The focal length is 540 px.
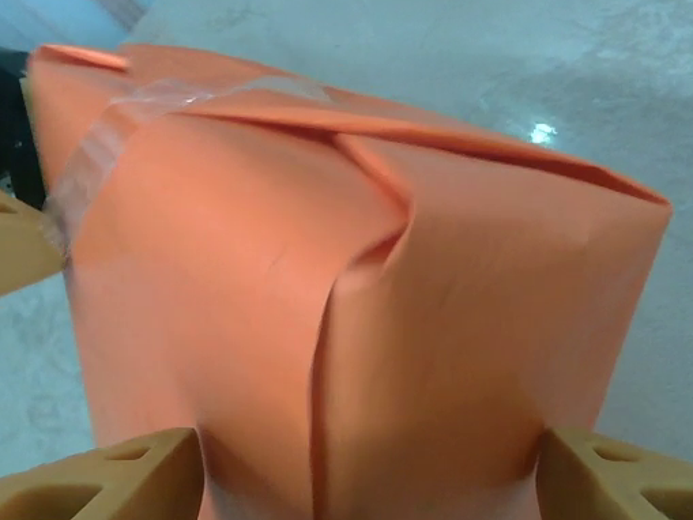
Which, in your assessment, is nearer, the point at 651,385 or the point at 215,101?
the point at 215,101

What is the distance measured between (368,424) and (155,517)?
35mm

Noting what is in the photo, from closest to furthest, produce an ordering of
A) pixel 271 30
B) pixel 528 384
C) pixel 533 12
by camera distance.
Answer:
pixel 528 384
pixel 533 12
pixel 271 30

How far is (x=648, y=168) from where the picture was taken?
199 mm

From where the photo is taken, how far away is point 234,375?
82 mm

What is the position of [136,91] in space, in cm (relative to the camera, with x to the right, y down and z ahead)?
(-4.6, -3.7, 12.0)

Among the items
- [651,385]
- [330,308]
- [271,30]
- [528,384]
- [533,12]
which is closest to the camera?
[330,308]

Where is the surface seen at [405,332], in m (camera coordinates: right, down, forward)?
(0.007, 0.009, 0.067)

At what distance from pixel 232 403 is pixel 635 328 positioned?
147 millimetres

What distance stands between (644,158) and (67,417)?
341 mm

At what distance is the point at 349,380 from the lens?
0.07 meters

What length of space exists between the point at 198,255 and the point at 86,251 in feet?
0.21

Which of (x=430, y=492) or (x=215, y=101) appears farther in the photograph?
(x=215, y=101)

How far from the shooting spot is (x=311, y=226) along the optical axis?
71 millimetres

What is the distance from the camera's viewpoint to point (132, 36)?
1.954 ft

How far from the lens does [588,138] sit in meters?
0.22

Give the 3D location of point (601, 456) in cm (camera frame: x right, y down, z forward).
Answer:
(3.9, 3.0, 8.0)

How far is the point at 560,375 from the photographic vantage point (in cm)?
8.9

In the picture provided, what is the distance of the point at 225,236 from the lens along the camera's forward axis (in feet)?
0.26

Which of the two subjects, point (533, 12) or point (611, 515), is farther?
point (533, 12)

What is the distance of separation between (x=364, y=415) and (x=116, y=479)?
0.115 ft

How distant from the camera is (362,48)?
13.41 inches

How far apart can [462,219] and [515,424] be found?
0.126ft
